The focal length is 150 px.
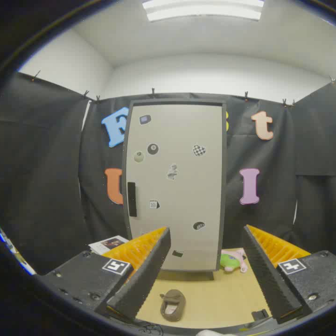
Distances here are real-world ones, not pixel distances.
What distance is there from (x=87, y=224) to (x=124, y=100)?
4.301 feet

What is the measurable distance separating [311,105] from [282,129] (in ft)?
1.264

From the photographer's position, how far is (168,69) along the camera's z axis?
5.003 feet

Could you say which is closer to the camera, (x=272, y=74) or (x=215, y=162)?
(x=215, y=162)

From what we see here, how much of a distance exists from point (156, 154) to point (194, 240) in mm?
421

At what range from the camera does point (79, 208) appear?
1079 millimetres

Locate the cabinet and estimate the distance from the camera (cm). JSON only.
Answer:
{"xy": [173, 104], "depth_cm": 56.8}

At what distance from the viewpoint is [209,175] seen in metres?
0.534

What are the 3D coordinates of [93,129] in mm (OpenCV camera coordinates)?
(-711, -392, 1213)

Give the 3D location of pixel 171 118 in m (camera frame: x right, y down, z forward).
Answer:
(0.004, -0.223, 0.564)

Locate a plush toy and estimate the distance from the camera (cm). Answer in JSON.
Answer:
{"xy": [233, 260], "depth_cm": 62.9}

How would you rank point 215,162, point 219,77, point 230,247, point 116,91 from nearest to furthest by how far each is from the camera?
point 215,162, point 230,247, point 219,77, point 116,91

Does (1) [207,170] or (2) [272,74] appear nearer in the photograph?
(1) [207,170]

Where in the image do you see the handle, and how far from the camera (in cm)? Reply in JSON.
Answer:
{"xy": [131, 199], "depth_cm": 57.3}

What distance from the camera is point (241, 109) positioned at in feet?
3.493

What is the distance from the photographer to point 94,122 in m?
1.227

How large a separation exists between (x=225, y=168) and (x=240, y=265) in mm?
685

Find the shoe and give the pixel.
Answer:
[172, 304]

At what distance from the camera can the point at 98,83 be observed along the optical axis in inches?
61.61

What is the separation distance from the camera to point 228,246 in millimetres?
1025

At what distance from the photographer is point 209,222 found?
529 millimetres
